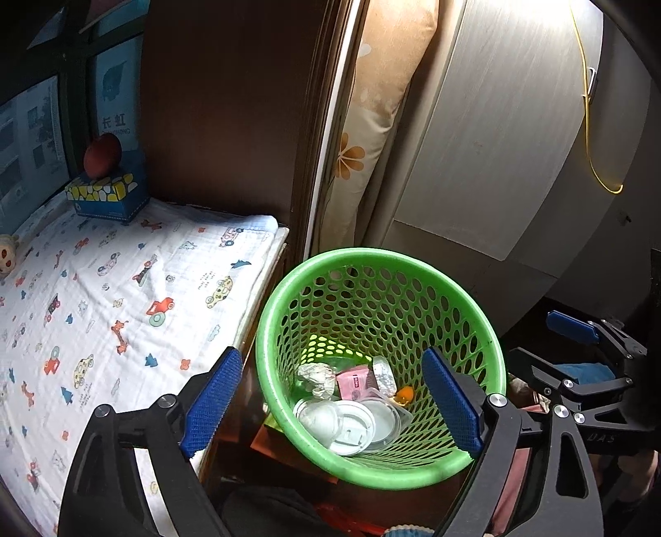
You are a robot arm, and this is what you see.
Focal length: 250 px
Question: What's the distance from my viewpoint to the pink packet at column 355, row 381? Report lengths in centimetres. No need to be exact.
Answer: 39 cm

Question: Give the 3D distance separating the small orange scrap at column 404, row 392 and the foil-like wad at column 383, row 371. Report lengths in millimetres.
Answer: 47 mm

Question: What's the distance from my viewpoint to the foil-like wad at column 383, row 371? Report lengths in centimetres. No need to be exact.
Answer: 37 cm

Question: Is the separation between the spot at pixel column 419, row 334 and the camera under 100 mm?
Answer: no

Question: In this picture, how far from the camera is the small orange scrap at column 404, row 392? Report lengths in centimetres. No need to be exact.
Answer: 36 cm

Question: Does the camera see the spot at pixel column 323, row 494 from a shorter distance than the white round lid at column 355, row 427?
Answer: no

